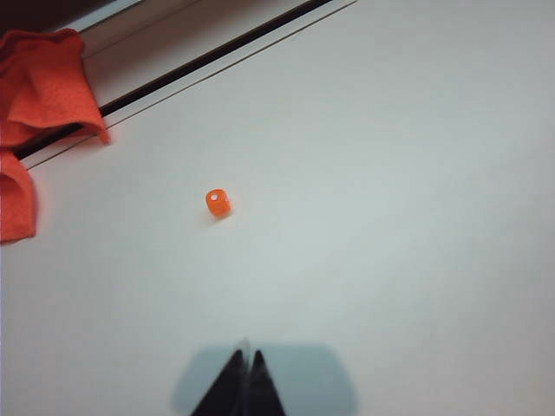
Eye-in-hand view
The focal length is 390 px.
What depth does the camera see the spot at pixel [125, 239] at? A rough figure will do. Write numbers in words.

twenty-five centimetres

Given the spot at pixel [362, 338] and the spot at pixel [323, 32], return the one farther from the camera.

the spot at pixel [323, 32]

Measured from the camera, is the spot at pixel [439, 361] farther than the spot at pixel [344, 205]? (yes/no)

no

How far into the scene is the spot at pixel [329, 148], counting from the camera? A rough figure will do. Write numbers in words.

twenty-five centimetres

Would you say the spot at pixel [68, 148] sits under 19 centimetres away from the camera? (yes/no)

no

